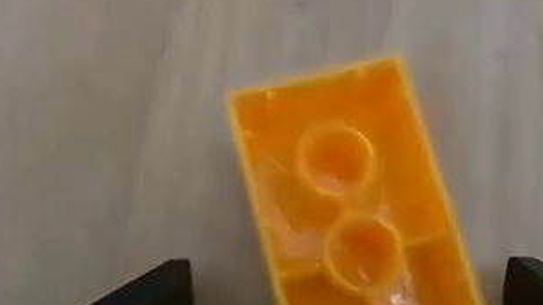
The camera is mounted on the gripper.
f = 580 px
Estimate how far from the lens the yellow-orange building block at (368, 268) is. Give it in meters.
about 0.093 meters
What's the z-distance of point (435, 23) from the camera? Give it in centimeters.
about 12.7 centimeters
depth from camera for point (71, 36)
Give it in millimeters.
about 126 millimeters
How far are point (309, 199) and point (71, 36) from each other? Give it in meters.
about 0.066 meters
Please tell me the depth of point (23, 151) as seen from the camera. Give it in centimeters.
about 11.8 centimeters
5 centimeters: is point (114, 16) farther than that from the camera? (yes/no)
yes
